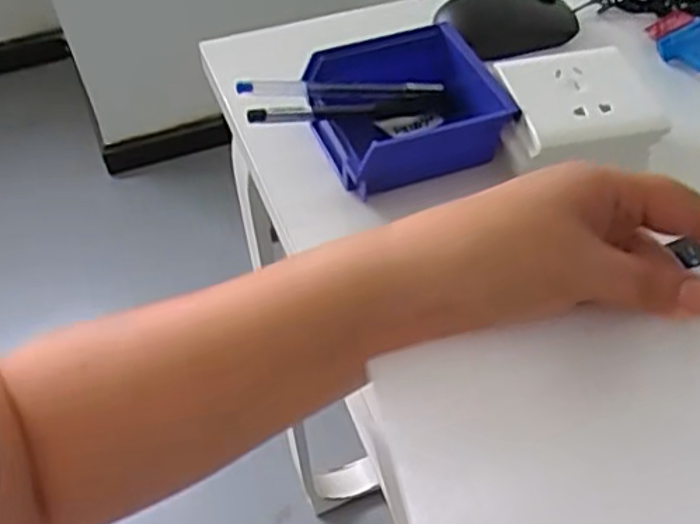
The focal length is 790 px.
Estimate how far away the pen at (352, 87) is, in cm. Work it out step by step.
Opposite edges: (235, 87), (445, 87)
Physical size across the view ~ 13.8 cm
Size in the image = 445 - 235 = 210 px
Depth = focal length * physical size / size in the image = 790 * 13.8 / 210 = 51.9 cm
